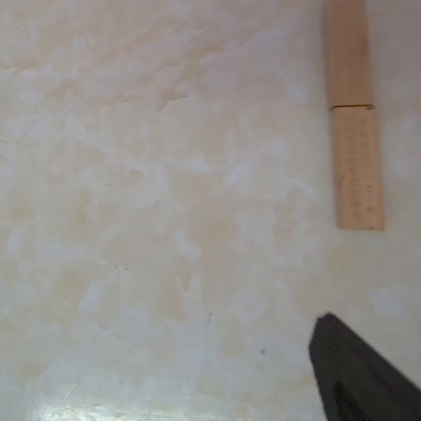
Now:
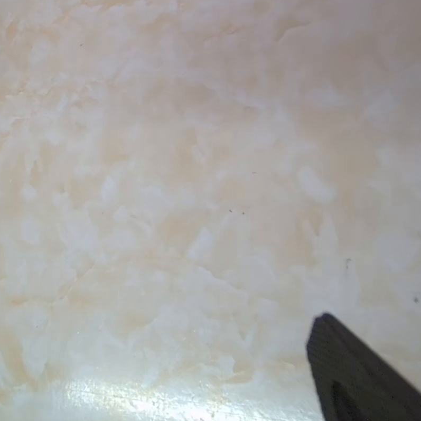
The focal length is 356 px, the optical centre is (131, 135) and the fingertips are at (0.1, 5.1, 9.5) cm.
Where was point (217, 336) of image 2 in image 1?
[101, 384]
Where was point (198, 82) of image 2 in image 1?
[94, 146]
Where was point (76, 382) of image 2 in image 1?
out of view
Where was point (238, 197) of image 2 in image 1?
[123, 254]
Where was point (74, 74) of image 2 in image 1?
out of view
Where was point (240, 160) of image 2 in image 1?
[126, 219]
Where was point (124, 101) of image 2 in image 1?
[30, 160]
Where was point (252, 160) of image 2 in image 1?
[136, 220]
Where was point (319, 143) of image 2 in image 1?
[191, 206]
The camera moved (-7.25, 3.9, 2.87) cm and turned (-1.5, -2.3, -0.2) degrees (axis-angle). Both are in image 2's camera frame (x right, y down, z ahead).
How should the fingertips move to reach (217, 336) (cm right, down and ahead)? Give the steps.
Same point in image 1: (101, 384)
Lens distortion: small
With the camera's turn undone = (101, 384) rotated by (1.5, 2.3, 0.2) degrees = (115, 370)
Parallax in x = 115 - 217 = -102 px
Pixels from centre = 115 - 131 = -16 px
Depth = (focal length × move right - pixels from centre × move ahead) / parallax = (356 × (-7.25) - (-16) × 2.87) / (-102) = (-2581 - (-45.92)) / (-102) = -2535.08 / (-102) = 24.9 cm
Right of the camera ≈ 6.1 cm
Down from the camera ≈ 13.2 cm
From the fingertips = (right, down, depth) - fingertips = (6.1, 13.2, 24.9) - (0.1, 5.1, 9.5) = (6.0, 8.1, 15.4) cm
Would closing now pinch that exact spot? no
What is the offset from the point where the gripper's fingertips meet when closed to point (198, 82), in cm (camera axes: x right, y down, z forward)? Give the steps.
Same point in image 1: (94, 146)
Lens distortion: small
With the camera's turn undone = (94, 146) rotated by (1.5, 2.3, 0.2) degrees = (108, 137)
Parallax in x = 108 - 198 = -90 px
Pixels from centre = 108 - 131 = -23 px
Depth = (focal length × move right - pixels from centre × move ahead) / parallax = (356 × (-7.25) - (-23) × 2.87) / (-90) = (-2581 - (-66.01)) / (-90) = -2514.99 / (-90) = 27.9 cm
Right of the camera ≈ 5.3 cm
Down from the camera ≈ -3.8 cm
From the fingertips = (right, down, depth) - fingertips = (5.3, -3.8, 27.9) - (0.1, 5.1, 9.5) = (5.2, -8.9, 18.4) cm
Would closing now pinch that exact spot? no
